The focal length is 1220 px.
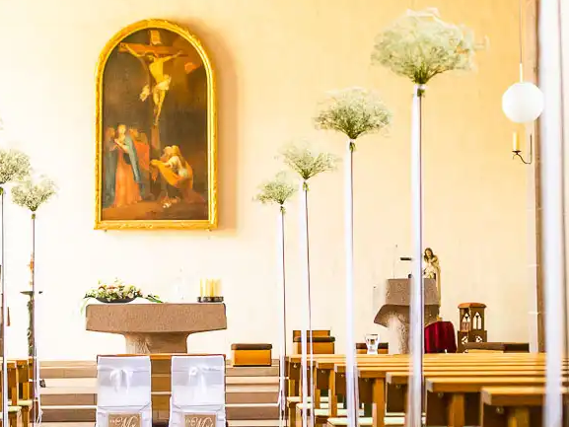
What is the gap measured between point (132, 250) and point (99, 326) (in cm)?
322

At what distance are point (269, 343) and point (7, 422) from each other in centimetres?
532

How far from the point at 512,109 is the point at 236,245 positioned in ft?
15.2

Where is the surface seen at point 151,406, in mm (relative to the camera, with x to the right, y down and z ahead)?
(-947, 1380, 8674)

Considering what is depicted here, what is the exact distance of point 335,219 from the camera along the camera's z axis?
12.8m

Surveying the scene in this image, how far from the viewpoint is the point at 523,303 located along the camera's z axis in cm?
1285

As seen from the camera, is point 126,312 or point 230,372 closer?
point 126,312

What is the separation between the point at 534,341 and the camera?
1004cm

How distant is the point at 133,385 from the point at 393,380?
413cm

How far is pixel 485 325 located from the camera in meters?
12.8

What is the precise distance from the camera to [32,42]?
12679 millimetres

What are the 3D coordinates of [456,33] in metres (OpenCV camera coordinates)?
(0.65, -0.69, 4.79)

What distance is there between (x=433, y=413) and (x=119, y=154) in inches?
341

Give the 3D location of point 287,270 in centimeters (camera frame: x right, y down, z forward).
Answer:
(2, 59, 1264)

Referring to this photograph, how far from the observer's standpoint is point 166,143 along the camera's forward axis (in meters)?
12.7

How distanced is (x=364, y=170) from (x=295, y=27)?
1.67 meters

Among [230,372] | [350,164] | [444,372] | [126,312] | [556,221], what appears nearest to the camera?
[556,221]

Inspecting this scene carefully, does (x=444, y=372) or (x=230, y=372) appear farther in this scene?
(x=230, y=372)

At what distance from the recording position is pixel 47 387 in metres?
10.5

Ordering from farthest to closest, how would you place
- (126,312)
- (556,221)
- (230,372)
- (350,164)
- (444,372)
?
(230,372)
(126,312)
(350,164)
(444,372)
(556,221)

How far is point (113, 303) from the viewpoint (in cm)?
942

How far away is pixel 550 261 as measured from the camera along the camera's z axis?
285 centimetres

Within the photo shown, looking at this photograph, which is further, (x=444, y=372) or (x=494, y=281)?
(x=494, y=281)
